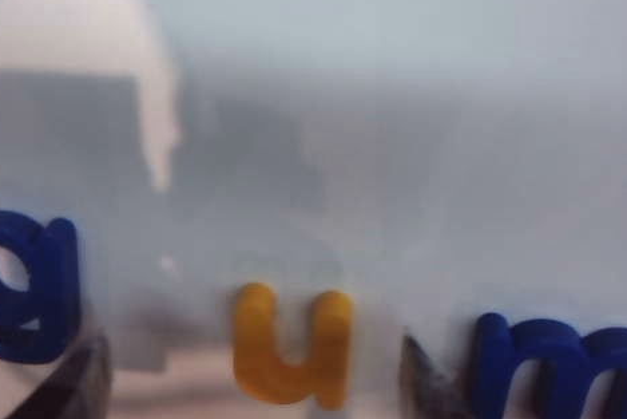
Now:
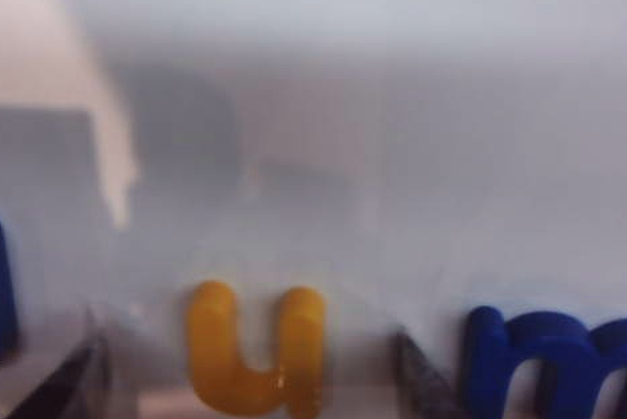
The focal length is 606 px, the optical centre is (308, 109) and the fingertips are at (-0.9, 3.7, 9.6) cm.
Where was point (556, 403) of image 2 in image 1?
[551, 402]
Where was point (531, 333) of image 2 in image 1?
[531, 338]
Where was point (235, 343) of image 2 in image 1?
[273, 340]
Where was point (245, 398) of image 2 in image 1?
[280, 388]
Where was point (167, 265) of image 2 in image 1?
[214, 264]
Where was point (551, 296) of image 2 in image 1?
[549, 306]
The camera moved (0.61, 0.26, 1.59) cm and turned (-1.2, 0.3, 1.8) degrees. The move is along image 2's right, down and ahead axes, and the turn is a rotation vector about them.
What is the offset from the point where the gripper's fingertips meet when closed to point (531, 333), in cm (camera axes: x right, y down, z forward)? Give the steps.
Same point in image 1: (531, 338)
Lens distortion: small
With the camera's turn undone = (531, 338) rotated by (1.2, -0.3, -1.8) degrees = (533, 316)
Parallax in y = 316 − 333 = -17 px
Pixels from centre = 316 − 109 = 207 px
Depth = (focal length × move down − pixels from centre × move ahead) ÷ parallax = (606 × 0.26 − 207 × 1.59) ÷ (-17) = (157.56 − 329.13) ÷ (-17) = -171.57 ÷ (-17) = 10.1 cm
Right of the camera = (x − centre x) × depth ÷ focal length = (531 − 308) × 10.1 ÷ 606 = 3.7 cm
Down from the camera = (y − centre y) × depth ÷ focal length = (333 − 109) × 10.1 ÷ 606 = 3.7 cm
Offset = (right, down, depth) − fingertips = (3.7, 3.7, 10.1) − (-0.9, 3.7, 9.6) = (4.6, 0.0, 0.5) cm
Is that point where the fingertips would close? maybe
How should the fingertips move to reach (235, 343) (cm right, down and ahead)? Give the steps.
Same point in image 1: (273, 340)
Lens distortion: small
With the camera's turn undone = (273, 340) rotated by (1.2, -0.3, -1.8) degrees = (277, 327)
Parallax in x = 277 − 235 = 42 px
Pixels from centre = 277 − 308 = -31 px
Depth = (focal length × move right − pixels from centre × move ahead) ÷ parallax = (606 × 0.61 − (-31) × 1.59) ÷ 42 = (369.66 − (-49.29)) ÷ 42 = 418.95 ÷ 42 = 10.0 cm
Right of the camera = (x − centre x) × depth ÷ focal length = (235 − 308) × 10.0 ÷ 606 = -1.2 cm
Down from the camera = (y − centre y) × depth ÷ focal length = (343 − 109) × 10.0 ÷ 606 = 3.9 cm
Offset = (right, down, depth) − fingertips = (-1.2, 3.9, 10.0) − (-0.9, 3.7, 9.6) = (-0.3, 0.2, 0.4) cm
Is that point where the fingertips would close? yes
